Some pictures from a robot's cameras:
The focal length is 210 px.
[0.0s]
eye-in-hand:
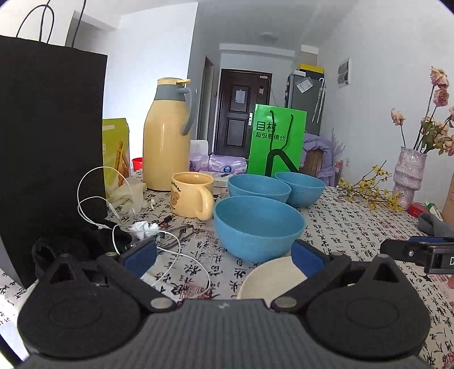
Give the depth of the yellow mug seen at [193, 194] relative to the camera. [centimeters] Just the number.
41.2
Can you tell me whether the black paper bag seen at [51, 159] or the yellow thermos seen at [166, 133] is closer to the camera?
black paper bag
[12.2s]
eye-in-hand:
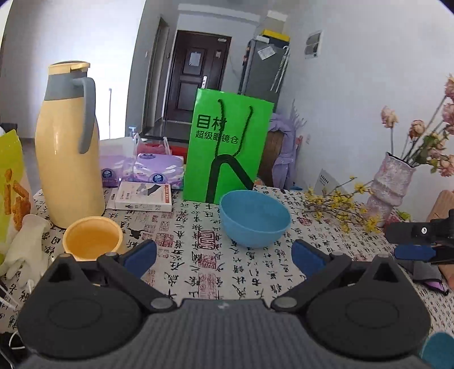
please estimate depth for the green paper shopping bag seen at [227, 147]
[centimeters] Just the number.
46.4
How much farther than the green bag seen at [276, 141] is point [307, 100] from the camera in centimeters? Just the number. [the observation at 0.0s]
214.9
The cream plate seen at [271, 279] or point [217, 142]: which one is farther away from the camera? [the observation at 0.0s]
point [217, 142]
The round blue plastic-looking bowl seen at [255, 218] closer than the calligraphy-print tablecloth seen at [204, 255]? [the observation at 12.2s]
no
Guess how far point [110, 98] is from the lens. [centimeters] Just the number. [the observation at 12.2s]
215.6
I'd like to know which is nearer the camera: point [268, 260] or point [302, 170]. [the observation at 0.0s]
point [268, 260]
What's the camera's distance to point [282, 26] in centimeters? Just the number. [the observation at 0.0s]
259.5
